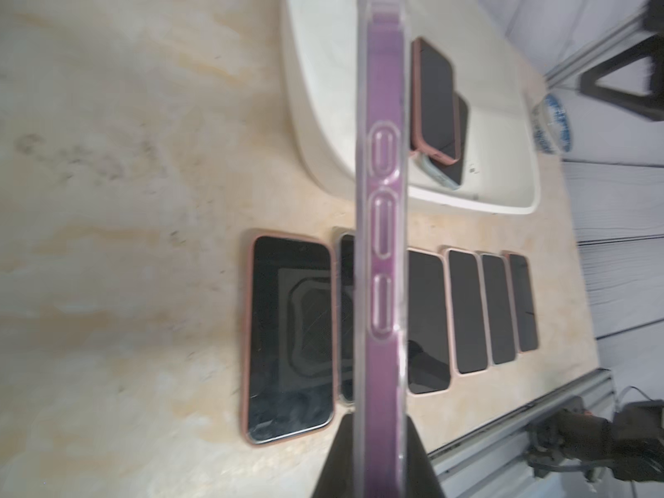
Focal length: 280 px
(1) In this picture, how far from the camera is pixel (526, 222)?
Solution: It's roughly 48.5 centimetres from the lens.
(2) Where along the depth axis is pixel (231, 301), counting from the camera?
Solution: It's 21.4 centimetres away.
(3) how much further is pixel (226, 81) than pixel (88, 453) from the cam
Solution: It's 8.7 centimetres deeper.
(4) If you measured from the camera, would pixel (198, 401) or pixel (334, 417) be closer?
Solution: The nearer one is pixel (198, 401).
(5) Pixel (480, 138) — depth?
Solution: Around 41.8 centimetres.
